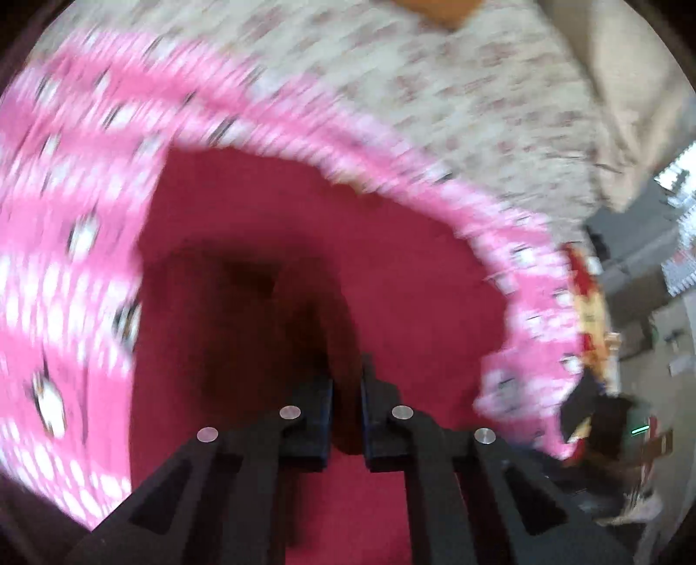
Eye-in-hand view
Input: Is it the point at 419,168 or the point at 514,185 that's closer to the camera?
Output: the point at 419,168
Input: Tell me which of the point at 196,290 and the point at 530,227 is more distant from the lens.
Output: the point at 530,227
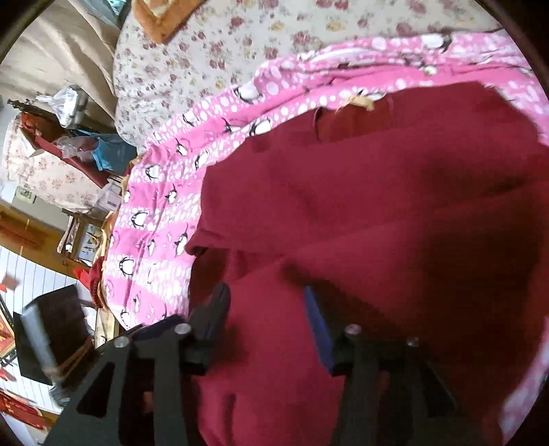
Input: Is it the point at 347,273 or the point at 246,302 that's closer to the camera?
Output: the point at 347,273
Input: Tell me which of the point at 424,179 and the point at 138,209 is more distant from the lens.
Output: the point at 138,209
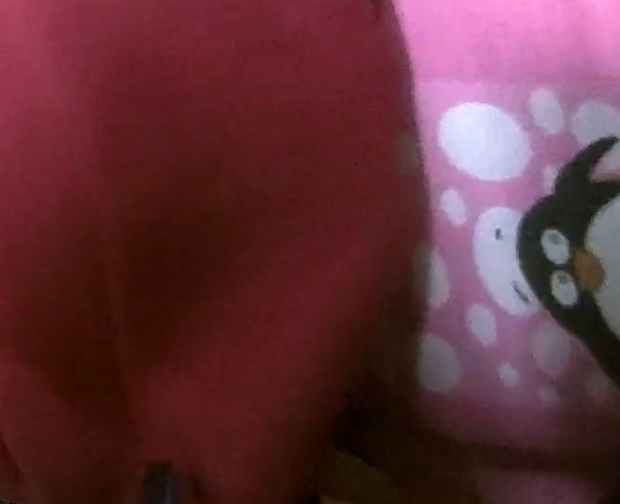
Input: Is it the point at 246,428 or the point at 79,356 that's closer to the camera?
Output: the point at 246,428
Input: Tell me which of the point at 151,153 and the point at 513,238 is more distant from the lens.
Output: the point at 151,153
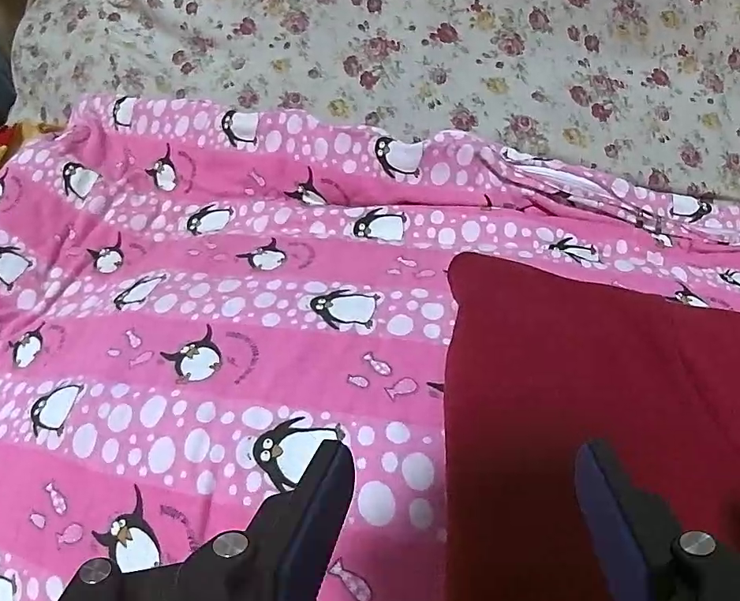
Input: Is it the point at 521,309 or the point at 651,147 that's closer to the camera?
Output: the point at 521,309
